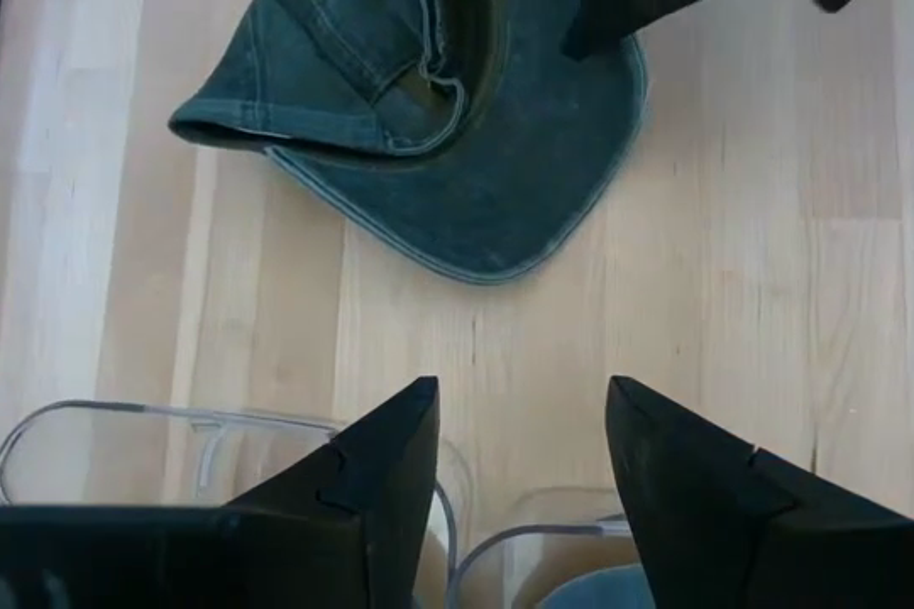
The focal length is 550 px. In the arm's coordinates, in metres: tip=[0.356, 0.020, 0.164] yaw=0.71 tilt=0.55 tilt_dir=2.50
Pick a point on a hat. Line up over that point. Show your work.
Hat: pixel (415, 102)
Going straight down, the gripper lands at: (542, 410)
Error right in the image ≈ -0.059 m
Error up in the image ≈ 0.152 m
Image right, in the arm's axes = (cos(yaw), sin(yaw)) = (cos(0.71), sin(0.71)) = (0.758, 0.652)
Image up, in the arm's axes = (-sin(yaw), cos(yaw)) = (-0.652, 0.758)
Move = error right · image right + error up · image up = -0.059 · (0.758, 0.652) + 0.152 · (-0.652, 0.758) = (-0.144, 0.077) m
Target = tip + move = (0.356, 0.020) + (-0.144, 0.077) = (0.212, 0.097) m
Length of the move = √((-0.144)² + 0.077²) = 0.163 m
Already lined up (within 0.02 m)? 0.163 ≥ 0.02, so no
